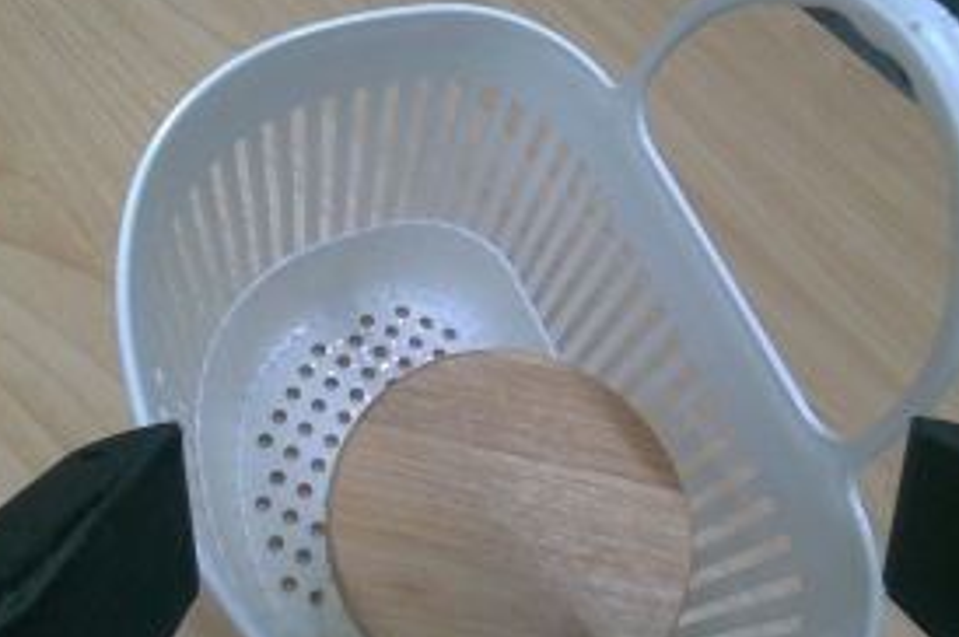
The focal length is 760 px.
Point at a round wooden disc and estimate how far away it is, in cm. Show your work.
Position in the image: (509, 502)
Opposite edges: (330, 535), (687, 535)
Size in pixels = 687 - 330 = 357 px
True size ≈ 6.5 cm
Depth = focal length * true size / size in pixels = 760 * 6.5 / 357 = 13.8 cm
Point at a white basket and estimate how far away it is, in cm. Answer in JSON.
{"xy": [404, 197], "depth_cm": 21.8}
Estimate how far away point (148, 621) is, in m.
0.078
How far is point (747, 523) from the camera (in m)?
0.161
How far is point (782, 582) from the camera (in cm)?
15.8
